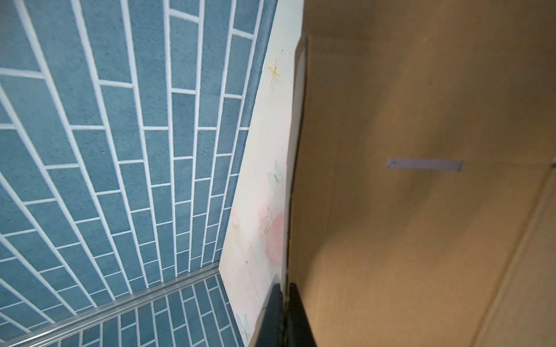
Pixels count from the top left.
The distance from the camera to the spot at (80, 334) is 54 centimetres.
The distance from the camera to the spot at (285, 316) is 7 centimetres.
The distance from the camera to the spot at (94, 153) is 30 centimetres.
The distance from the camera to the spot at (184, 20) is 26 centimetres.
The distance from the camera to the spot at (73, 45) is 22 centimetres.
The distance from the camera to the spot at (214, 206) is 54 centimetres.
